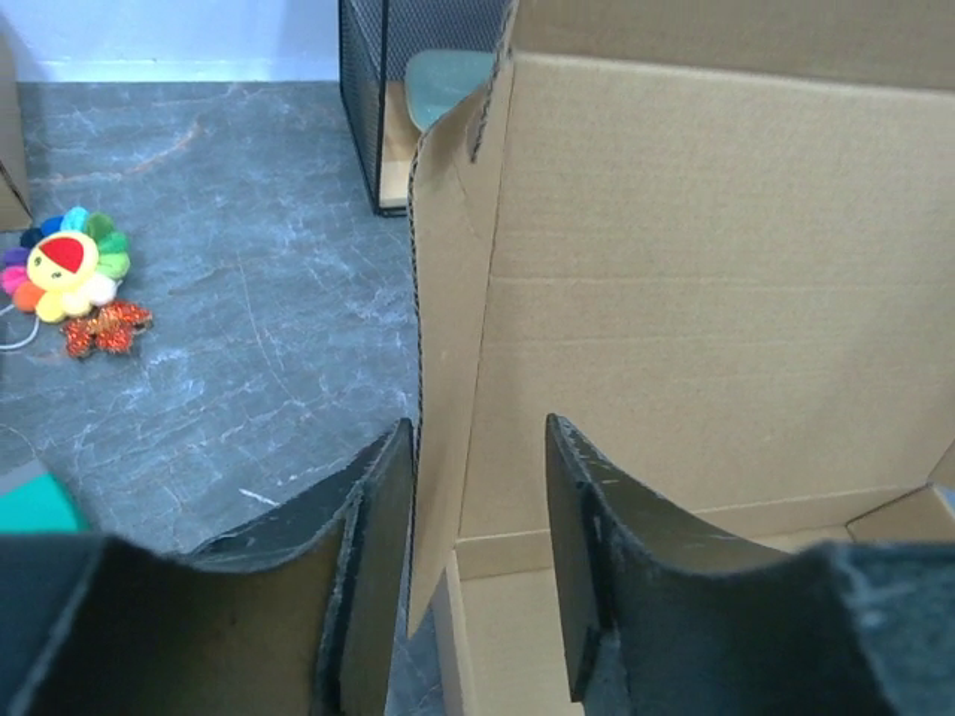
Q: To move the flower toy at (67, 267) off the picture by the shortest route, should it be slid right or left?
A: left
Q: Splitting the photo down the middle, which half would be safe to throw away if the flower toy is needed, right or left?
A: right
Q: A crop window starts centred on the image; to move it farther from the paper box at (705, 249), should it slide left or right?
A: left
